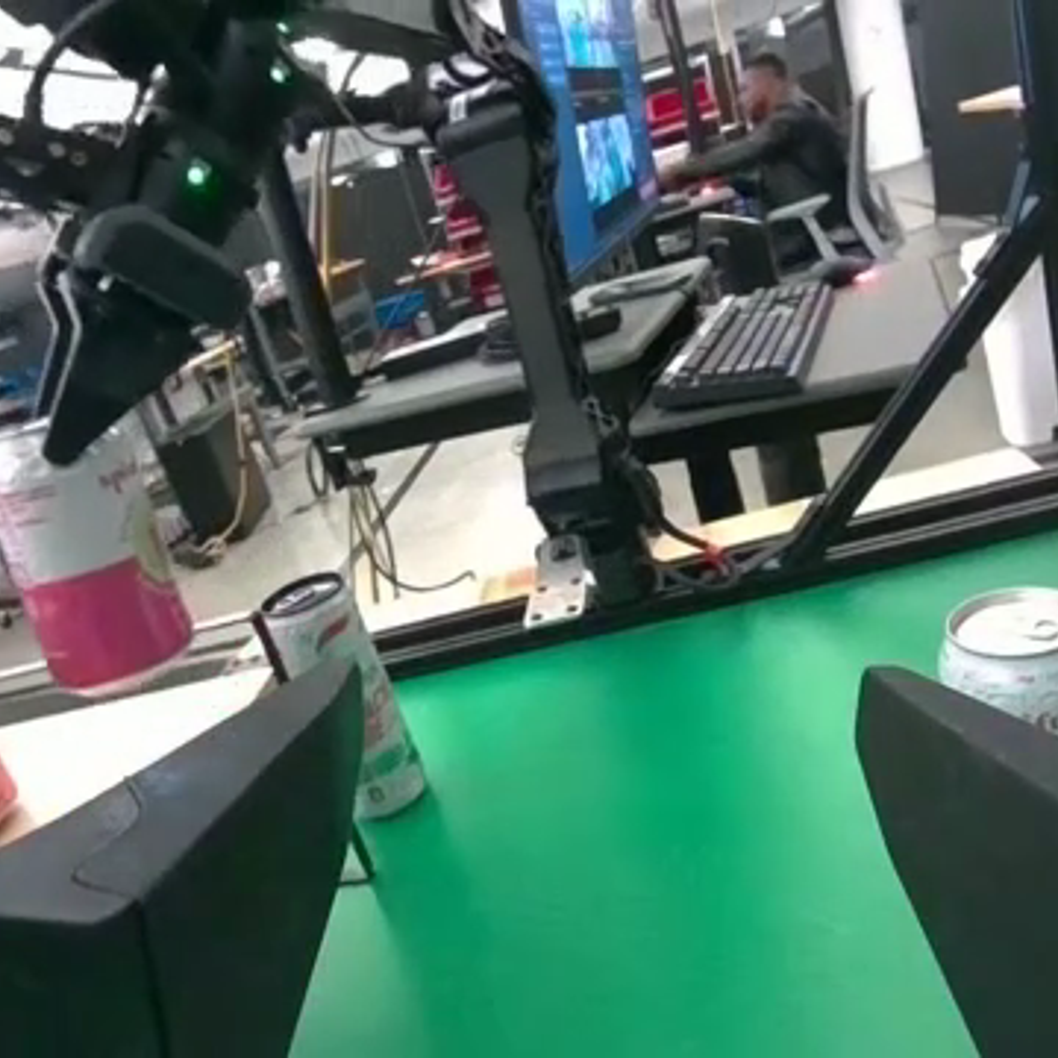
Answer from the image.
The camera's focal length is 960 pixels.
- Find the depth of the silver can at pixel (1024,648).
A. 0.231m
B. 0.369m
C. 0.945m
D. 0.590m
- B. 0.369m
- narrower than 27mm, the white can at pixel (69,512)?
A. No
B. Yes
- A. No
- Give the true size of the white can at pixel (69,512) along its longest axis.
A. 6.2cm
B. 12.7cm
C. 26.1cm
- B. 12.7cm
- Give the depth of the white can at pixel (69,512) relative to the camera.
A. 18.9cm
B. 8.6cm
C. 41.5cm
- C. 41.5cm
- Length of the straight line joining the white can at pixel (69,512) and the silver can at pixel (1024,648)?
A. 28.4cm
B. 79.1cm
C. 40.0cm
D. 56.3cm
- C. 40.0cm
